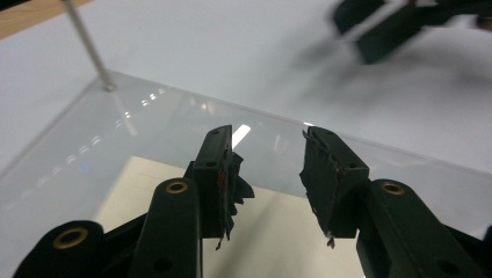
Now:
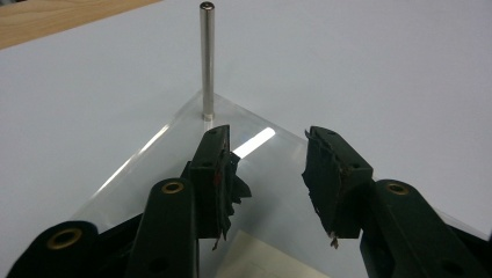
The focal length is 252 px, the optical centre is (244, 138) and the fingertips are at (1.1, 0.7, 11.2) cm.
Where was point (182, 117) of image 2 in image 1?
[89, 93]
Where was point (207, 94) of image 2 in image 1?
[99, 69]
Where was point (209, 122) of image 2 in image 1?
[112, 92]
